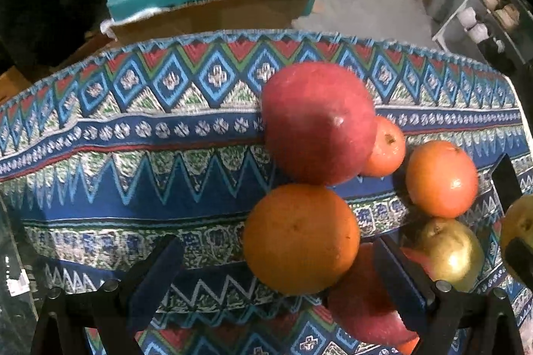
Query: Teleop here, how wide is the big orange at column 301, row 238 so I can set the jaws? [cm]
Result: 6.0 centimetres.
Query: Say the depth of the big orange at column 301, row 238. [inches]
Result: 4.1 inches.
